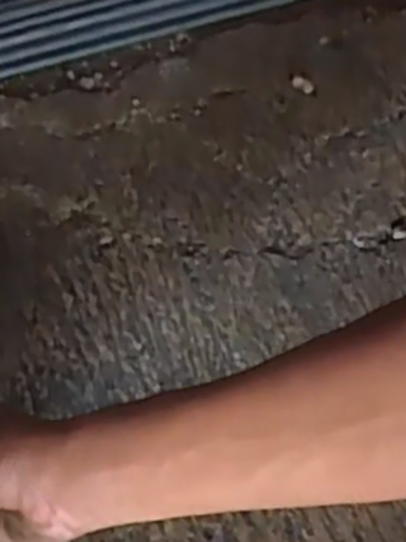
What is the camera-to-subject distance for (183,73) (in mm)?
762

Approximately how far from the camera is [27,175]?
0.712m

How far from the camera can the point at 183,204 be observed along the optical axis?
68.1 cm

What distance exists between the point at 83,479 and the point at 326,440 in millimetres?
131

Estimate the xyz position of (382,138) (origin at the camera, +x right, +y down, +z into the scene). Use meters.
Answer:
(0.146, -0.107, 0.704)

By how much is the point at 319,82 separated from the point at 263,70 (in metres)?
0.049

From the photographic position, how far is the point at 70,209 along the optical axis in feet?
2.261

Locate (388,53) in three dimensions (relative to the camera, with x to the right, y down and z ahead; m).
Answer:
(0.161, -0.186, 0.758)

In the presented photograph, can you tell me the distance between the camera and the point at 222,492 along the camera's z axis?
40.5 cm

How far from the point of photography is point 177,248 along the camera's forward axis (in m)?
0.660

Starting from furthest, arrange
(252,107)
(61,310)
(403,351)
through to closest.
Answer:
(252,107), (61,310), (403,351)

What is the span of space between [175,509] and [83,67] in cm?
48.3

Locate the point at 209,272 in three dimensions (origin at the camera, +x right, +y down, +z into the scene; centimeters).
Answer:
(0.5, 0.2, 64.7)

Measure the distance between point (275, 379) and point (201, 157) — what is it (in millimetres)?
344

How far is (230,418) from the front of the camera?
0.397 m

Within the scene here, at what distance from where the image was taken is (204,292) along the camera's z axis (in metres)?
0.637

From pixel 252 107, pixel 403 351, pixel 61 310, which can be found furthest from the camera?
pixel 252 107

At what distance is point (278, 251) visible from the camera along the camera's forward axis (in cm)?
65.3

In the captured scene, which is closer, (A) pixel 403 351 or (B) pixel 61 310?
(A) pixel 403 351

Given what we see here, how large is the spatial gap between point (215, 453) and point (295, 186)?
32.8 cm

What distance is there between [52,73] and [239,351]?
1.071ft
